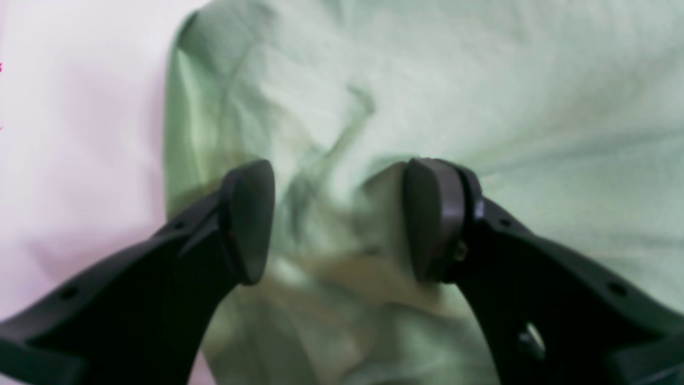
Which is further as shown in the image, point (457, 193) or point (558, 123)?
point (558, 123)

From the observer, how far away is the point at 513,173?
11.1 centimetres

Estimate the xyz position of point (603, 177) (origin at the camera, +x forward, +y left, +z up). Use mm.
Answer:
(119, -106, 8)

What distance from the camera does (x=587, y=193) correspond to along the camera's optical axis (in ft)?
0.386

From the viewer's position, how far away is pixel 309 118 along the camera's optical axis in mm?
106

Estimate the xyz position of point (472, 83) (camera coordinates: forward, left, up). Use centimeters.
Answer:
(11.8, -5.1, 4.6)

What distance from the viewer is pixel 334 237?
0.349 feet

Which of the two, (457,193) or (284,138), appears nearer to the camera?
(457,193)

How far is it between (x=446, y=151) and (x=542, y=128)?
0.044 m

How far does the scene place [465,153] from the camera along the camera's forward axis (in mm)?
110

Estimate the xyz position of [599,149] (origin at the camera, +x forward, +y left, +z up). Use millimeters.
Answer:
(117, -103, 19)

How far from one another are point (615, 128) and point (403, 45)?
9.1 centimetres

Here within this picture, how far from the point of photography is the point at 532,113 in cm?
11.7

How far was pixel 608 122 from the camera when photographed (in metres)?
0.115

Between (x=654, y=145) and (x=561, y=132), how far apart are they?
3.8cm

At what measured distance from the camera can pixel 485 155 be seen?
0.111m

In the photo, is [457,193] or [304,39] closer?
[457,193]

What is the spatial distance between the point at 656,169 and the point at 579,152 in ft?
0.103

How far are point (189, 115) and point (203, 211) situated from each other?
0.051 metres

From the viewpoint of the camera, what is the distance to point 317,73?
107 millimetres
